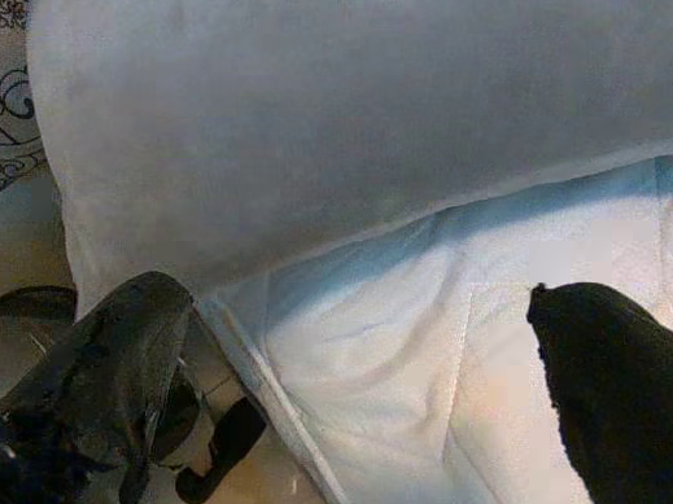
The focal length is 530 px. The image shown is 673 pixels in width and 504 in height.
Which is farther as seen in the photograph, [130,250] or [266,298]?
[266,298]

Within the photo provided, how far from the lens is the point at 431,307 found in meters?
0.271

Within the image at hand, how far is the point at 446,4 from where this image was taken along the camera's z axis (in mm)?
173

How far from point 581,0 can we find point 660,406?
0.148 metres

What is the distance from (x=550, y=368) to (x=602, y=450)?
1.8 centimetres

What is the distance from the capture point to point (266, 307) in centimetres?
30.9

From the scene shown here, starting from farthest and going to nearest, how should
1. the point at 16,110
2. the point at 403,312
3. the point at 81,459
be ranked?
the point at 16,110 > the point at 403,312 > the point at 81,459

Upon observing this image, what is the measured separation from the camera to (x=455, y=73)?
0.603ft

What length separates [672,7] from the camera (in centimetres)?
17.3

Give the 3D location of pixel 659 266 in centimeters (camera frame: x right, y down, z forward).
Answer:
(15.6, 0.7, 26.2)

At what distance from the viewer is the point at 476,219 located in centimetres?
28.5

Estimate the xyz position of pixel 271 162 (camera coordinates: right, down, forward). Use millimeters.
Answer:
(-24, -33, 196)

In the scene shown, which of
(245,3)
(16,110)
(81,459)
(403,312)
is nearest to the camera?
(81,459)

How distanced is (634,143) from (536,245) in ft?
0.217

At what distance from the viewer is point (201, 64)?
0.185 meters

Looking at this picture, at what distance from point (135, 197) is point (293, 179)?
63mm

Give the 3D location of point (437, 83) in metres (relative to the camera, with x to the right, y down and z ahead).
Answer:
(0.035, -0.058, 0.185)

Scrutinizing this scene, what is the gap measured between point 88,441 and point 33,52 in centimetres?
21.1

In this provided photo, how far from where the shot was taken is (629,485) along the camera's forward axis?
0.242 ft

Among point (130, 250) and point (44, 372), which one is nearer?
point (44, 372)

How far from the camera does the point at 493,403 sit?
0.246 meters

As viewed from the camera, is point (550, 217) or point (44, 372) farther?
point (550, 217)

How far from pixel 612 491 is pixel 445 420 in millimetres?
179
